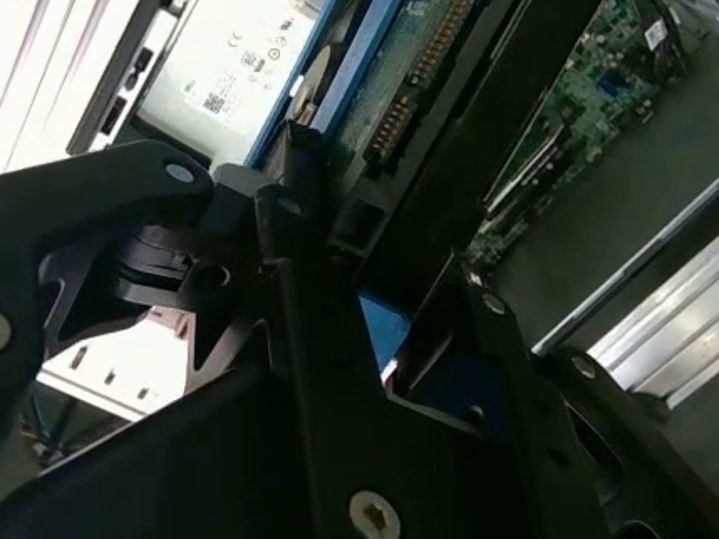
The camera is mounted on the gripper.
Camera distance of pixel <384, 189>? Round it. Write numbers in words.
Twelve centimetres.

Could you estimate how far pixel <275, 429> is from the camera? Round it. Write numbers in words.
Eight centimetres.

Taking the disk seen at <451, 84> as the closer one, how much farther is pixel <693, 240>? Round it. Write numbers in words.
Thirty-one centimetres.

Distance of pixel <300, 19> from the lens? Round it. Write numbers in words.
Thirty-five centimetres.

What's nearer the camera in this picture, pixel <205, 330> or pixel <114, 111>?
Pixel <205, 330>.

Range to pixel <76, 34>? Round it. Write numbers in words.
Fifty-one centimetres.

